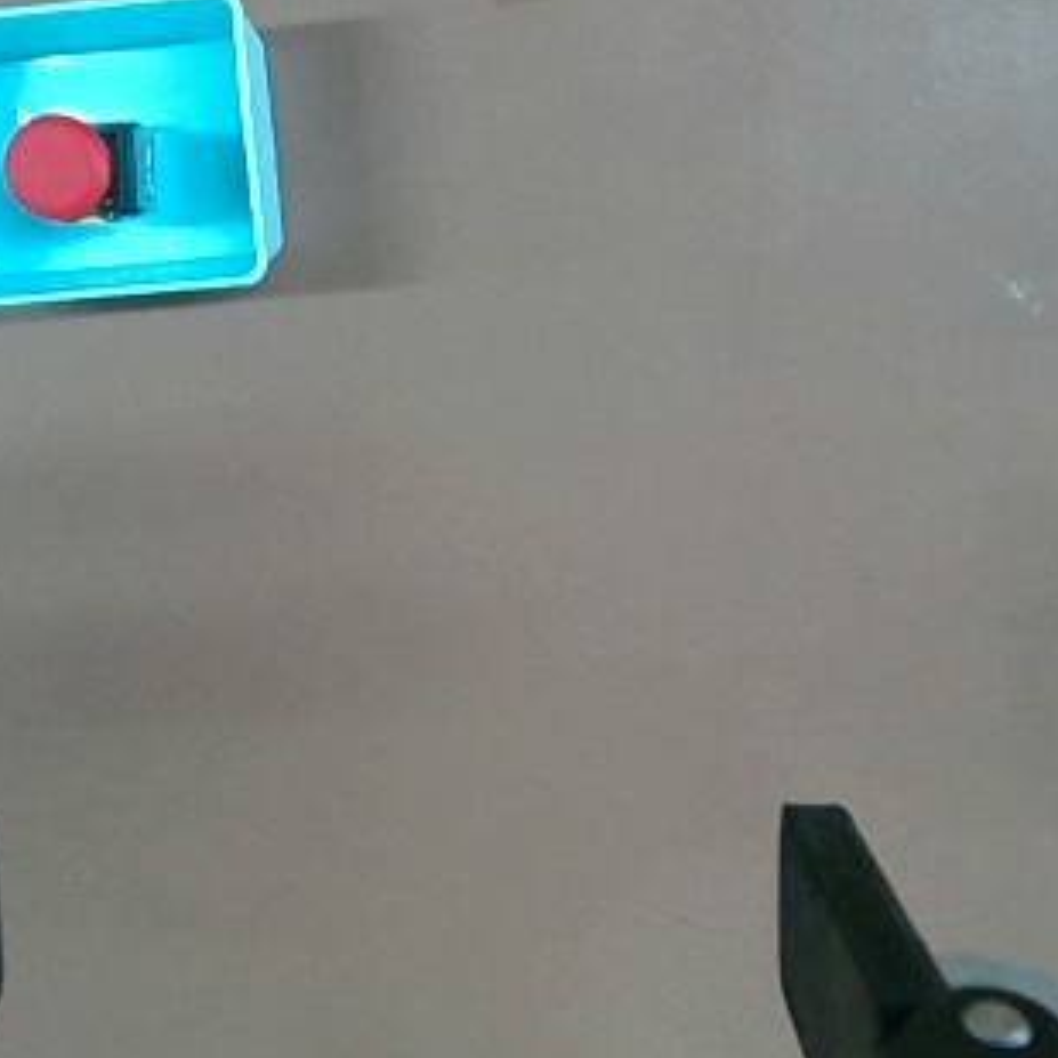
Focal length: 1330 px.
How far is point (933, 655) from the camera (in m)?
0.565
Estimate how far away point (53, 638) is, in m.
0.580
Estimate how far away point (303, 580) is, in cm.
57.3
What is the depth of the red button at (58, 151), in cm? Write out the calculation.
Physical size ≈ 3.8 cm
Edges: (58, 114), (58, 220)
Size in the image = 220 − 114 = 106 px
Depth = focal length × physical size / size in the image = 1330 × 3.8 / 106 = 47.7 cm
